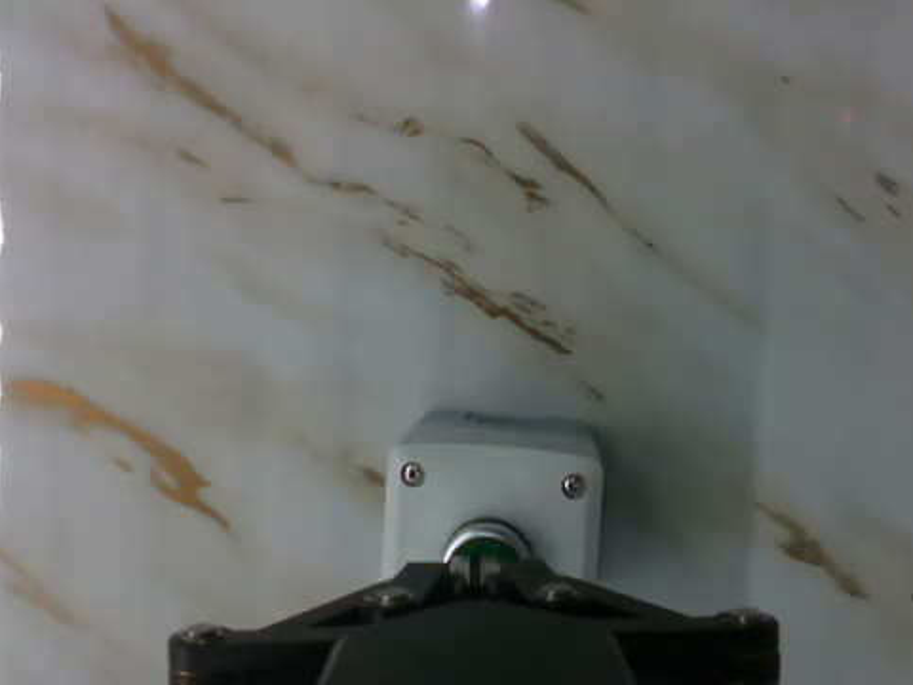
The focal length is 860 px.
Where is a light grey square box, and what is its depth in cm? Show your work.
Pixel: (489, 467)
Endpoints: (387, 494), (602, 496)
Size in the image = √((602 - 387)² + (496 - 494)²) = 215 px
Real size ≈ 6.8 cm
Distance from the camera = focal length × real size / size in the image = 860 × 6.8 / 215 = 27.2 cm
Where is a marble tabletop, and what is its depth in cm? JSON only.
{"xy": [219, 248], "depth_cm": 34.1}
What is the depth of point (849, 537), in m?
0.332
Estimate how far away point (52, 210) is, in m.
0.344
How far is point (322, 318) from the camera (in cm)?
34.0
